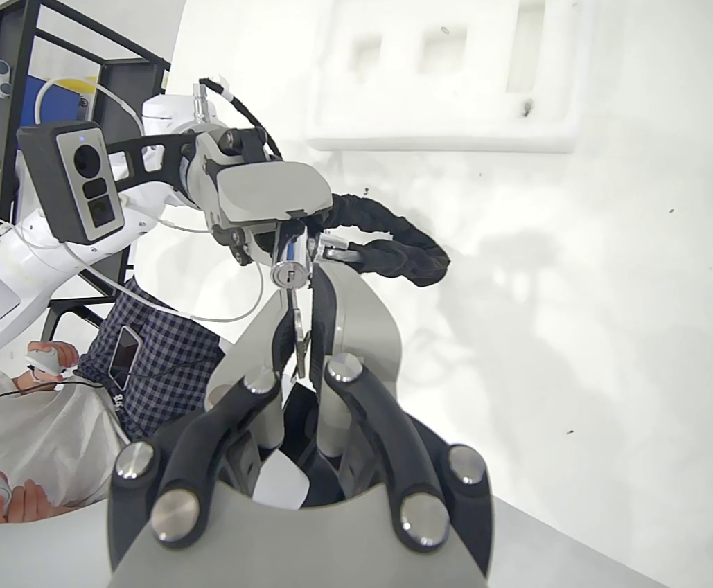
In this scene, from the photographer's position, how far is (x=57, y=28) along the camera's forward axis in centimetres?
179.2

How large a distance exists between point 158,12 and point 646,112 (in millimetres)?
2019

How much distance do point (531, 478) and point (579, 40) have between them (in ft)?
1.478

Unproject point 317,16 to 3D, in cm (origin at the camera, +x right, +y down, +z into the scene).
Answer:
(-5.3, -39.2, 44.1)

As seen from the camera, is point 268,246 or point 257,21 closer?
point 268,246

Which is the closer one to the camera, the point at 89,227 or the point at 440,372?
the point at 89,227

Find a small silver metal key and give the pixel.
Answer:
[298,327]

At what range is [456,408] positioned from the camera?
0.412 m

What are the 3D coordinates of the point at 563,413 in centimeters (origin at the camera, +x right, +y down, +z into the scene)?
(21.8, 12.6, 36.9)

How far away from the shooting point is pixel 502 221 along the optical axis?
1.251ft

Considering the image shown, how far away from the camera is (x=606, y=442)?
1.163 feet

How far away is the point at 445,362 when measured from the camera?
0.415 m

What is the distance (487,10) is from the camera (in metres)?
0.345

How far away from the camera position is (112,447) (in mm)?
667

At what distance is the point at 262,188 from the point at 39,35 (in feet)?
4.341

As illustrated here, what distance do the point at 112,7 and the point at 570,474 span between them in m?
2.668

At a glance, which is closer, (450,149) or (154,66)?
(450,149)

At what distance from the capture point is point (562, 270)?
1.189 feet
